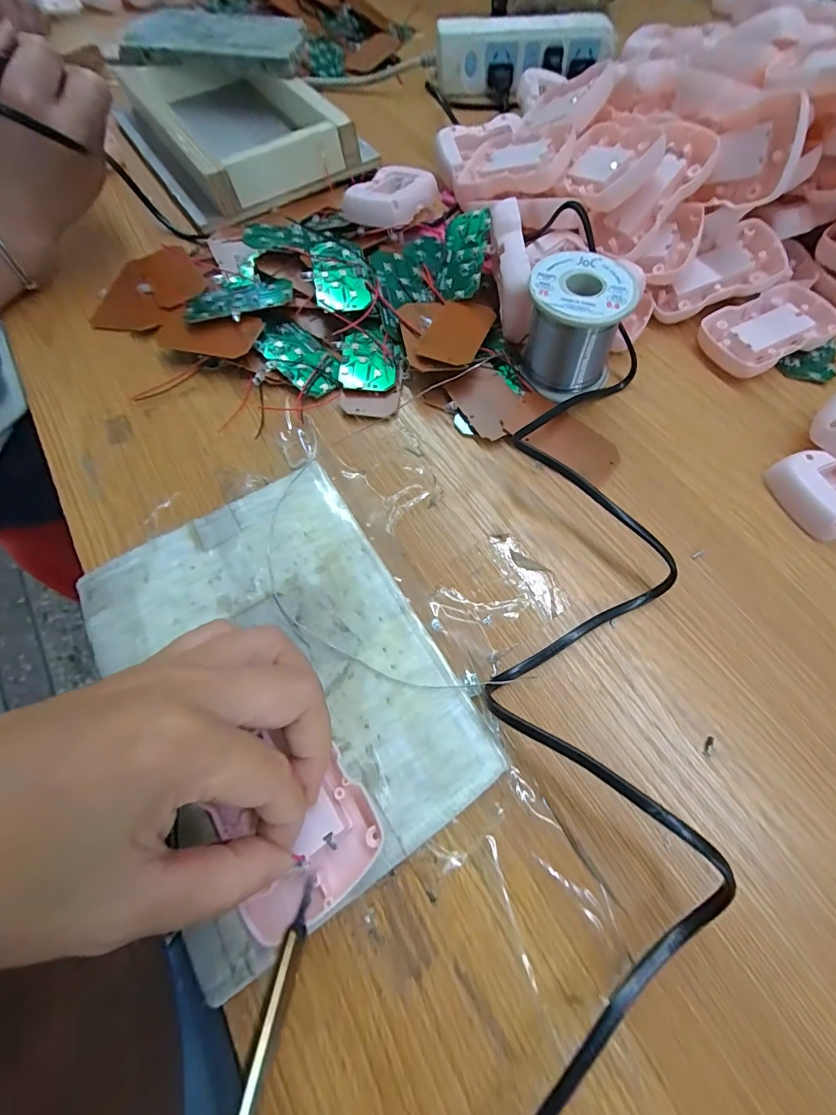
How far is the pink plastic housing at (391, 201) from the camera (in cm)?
35.9
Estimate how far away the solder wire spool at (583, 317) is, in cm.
28.2
